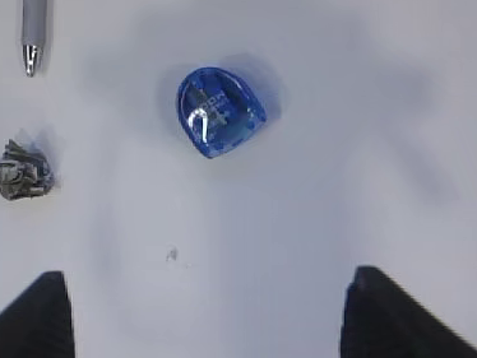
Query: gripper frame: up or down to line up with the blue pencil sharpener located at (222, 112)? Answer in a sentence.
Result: In the gripper's frame, pointing straight at the blue pencil sharpener located at (222, 112) requires the gripper to move down.
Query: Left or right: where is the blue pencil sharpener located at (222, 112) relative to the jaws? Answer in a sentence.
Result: The blue pencil sharpener located at (222, 112) is positioned to the gripper's right.
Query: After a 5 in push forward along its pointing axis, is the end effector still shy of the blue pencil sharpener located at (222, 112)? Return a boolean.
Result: true
